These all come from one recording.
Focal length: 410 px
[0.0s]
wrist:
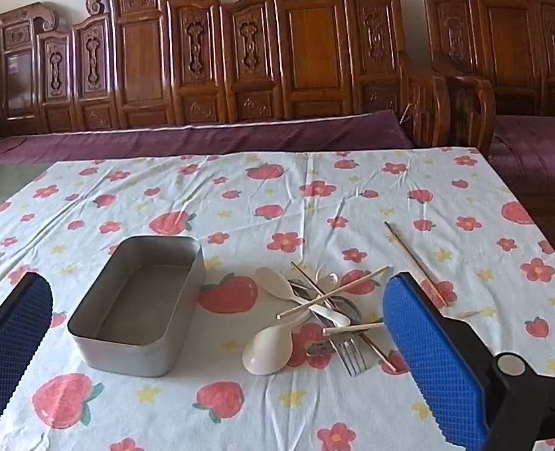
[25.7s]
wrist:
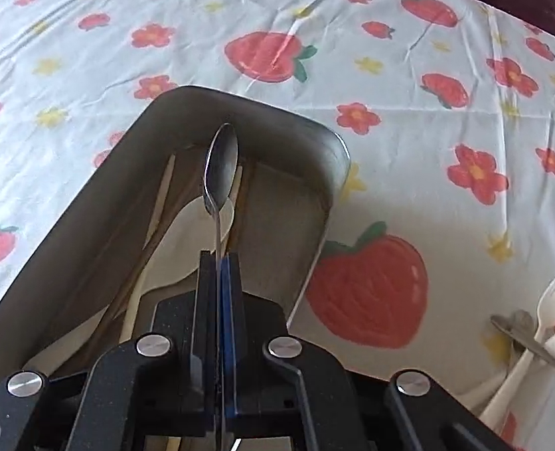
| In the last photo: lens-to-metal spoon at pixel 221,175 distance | 14.7 cm |
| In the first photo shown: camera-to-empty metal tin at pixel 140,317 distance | 50.1 cm |
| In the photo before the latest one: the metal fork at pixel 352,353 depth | 43.8 cm |
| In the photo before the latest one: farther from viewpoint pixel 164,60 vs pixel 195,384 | pixel 164,60 |
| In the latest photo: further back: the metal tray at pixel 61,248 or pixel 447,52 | pixel 447,52 |
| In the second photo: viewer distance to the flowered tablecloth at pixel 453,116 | 33.0 cm |
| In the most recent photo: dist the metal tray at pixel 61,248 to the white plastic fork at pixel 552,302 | 31.8 cm |
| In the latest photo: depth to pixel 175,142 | 26.3 cm |
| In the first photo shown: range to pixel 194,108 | 156.2 cm |
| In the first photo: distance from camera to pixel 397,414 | 36.3 cm |
